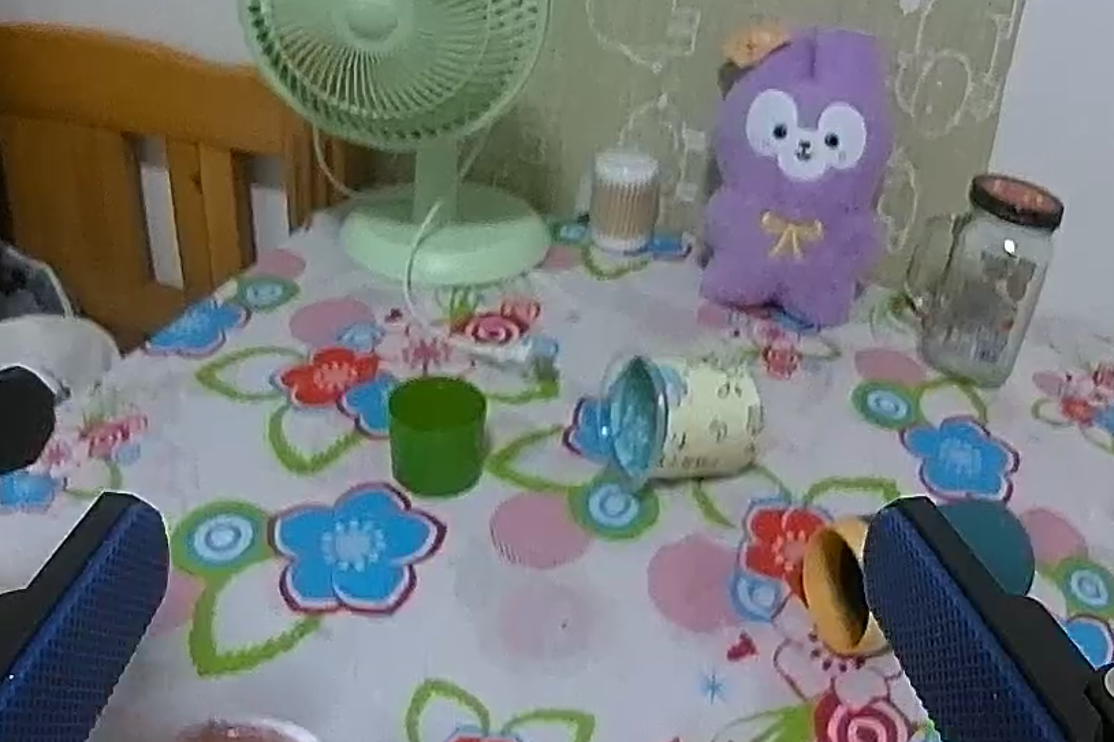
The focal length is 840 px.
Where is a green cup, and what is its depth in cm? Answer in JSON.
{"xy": [440, 416], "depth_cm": 44.8}
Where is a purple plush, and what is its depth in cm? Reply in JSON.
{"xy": [805, 126], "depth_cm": 59.1}
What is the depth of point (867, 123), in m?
0.59
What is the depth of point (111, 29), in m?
0.85
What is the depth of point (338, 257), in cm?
66.8
